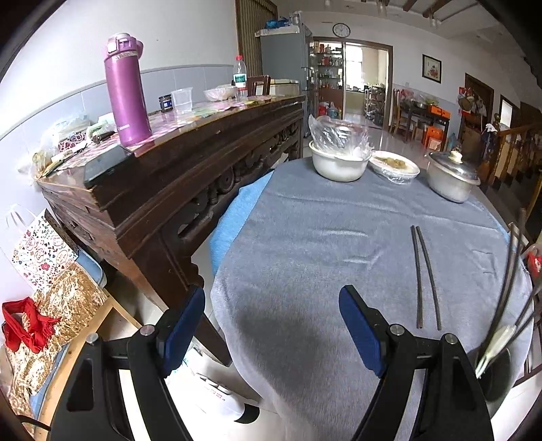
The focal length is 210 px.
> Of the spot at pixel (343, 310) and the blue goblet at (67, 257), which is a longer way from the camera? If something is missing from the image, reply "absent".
absent
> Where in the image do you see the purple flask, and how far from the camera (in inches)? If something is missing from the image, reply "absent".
(125, 92), 9 inches
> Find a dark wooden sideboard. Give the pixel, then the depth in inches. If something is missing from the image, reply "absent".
(169, 190), 11 inches
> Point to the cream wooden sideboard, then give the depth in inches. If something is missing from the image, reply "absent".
absent
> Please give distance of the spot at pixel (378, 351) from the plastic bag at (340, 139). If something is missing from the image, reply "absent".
Approx. 20 inches.
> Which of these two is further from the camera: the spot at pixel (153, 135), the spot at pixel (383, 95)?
The spot at pixel (383, 95).
